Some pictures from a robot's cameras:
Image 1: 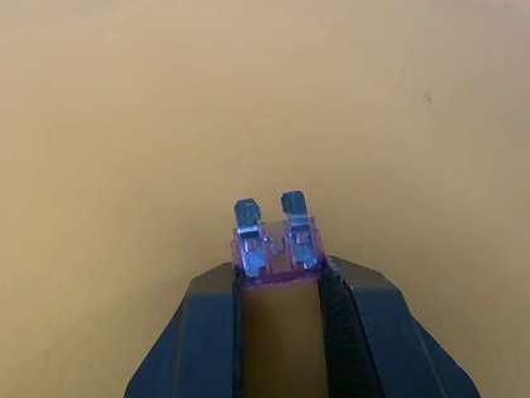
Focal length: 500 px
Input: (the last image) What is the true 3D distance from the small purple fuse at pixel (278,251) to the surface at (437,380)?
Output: 4.1cm.
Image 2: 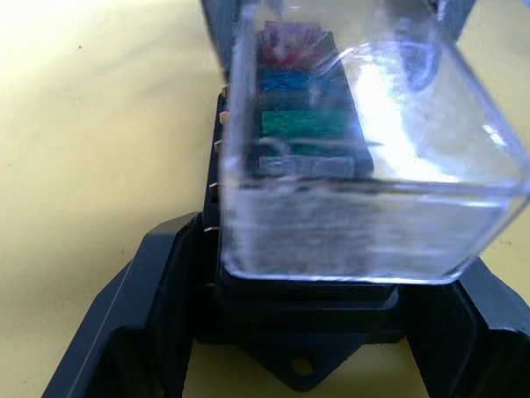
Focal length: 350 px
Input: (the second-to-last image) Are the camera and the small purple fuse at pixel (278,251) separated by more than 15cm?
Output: No.
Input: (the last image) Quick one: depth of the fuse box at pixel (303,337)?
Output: 8.1cm.
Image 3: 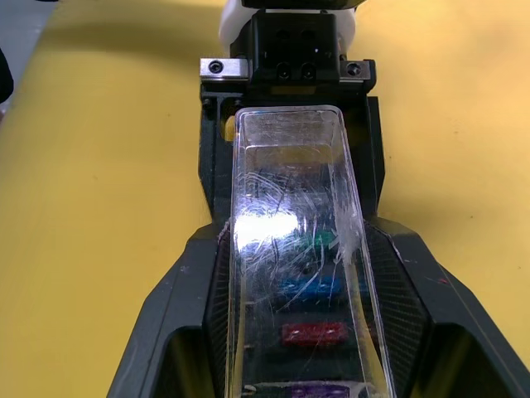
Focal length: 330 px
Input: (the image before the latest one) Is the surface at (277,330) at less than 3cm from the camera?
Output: No.
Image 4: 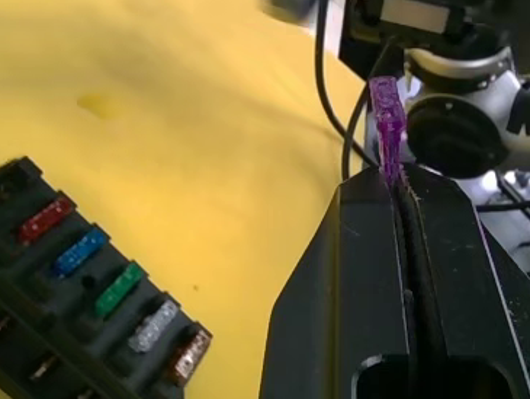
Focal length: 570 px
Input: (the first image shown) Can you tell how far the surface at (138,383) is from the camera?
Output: 6.4cm.
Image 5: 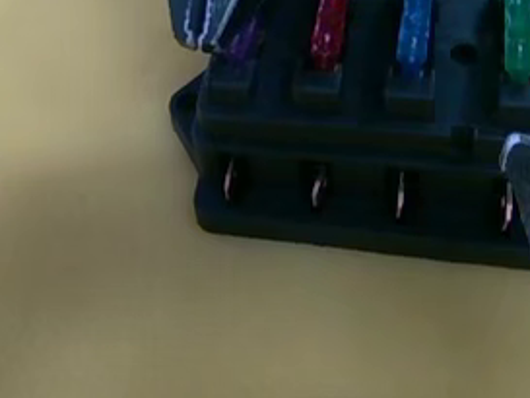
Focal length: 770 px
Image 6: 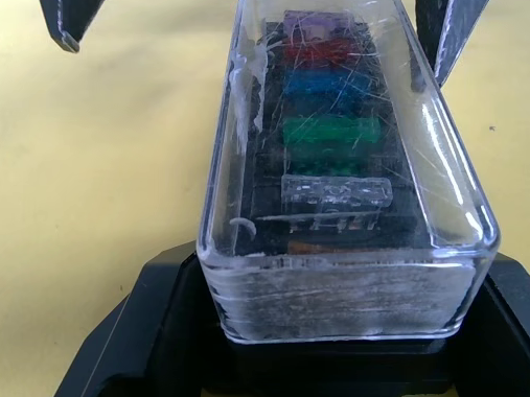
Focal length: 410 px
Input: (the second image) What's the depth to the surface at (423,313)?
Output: 7.3cm.
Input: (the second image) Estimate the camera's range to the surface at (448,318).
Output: 6.6cm.
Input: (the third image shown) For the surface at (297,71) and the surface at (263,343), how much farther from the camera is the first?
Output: 4.7cm.
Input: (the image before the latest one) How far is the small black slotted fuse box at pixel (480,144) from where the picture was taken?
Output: 13.1cm.
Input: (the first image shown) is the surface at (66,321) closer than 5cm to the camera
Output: No.
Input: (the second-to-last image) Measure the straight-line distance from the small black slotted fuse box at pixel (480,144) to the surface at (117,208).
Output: 7.0cm.
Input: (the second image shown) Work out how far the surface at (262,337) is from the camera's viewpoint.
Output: 8.0cm.
